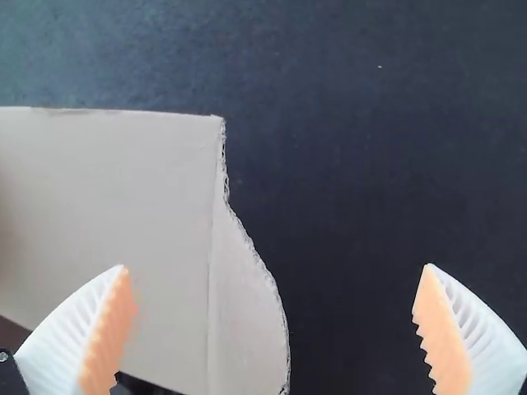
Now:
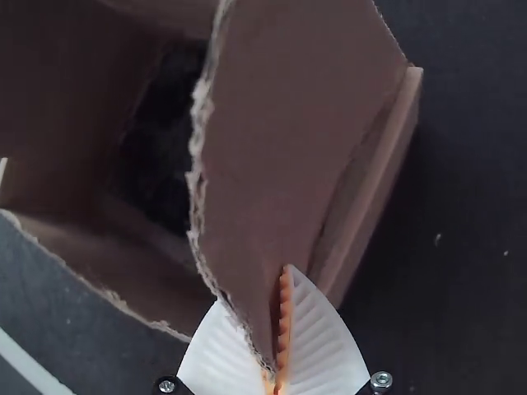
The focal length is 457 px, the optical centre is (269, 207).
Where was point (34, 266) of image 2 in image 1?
out of view
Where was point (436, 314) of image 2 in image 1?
out of view
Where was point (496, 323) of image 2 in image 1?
out of view
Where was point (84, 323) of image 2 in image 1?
out of view
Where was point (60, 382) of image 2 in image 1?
out of view
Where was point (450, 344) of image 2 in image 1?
out of view
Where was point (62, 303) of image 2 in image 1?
out of view
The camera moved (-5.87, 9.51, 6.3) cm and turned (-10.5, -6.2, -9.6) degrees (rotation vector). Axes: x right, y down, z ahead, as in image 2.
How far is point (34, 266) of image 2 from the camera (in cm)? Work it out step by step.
Match in image 1: out of view, so can't triangulate
Estimated depth: about 31.6 cm
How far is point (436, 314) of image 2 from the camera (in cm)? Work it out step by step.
Match in image 1: out of view, so can't triangulate
Estimated depth: about 22.0 cm
